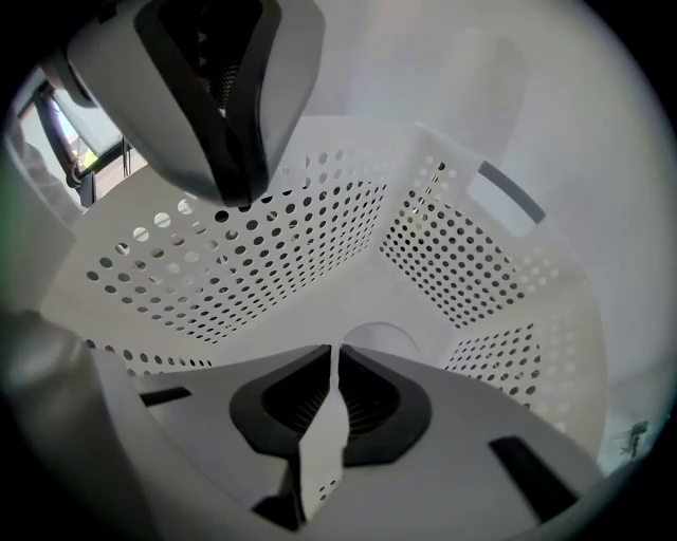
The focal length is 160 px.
If I'm looking through this camera, how far away is the pale round cup near [382, 341]?
[A] 21.1 centimeters
[B] 42.3 centimeters
A

In this picture, how far from the camera is pixel [433, 339]?
[A] 38.1 centimeters
[B] 21.4 centimeters
B

Can you see whether pixel [477, 333] or pixel [303, 185] is farther from the camera?
[A] pixel [477, 333]
[B] pixel [303, 185]
A

From the camera's point of view, is pixel [313, 153] or pixel [394, 238] farther away?
[A] pixel [313, 153]
[B] pixel [394, 238]
B

Where along the depth axis is pixel [478, 280], counting from the camera?
[A] 16.0 centimeters
[B] 34.9 centimeters
A

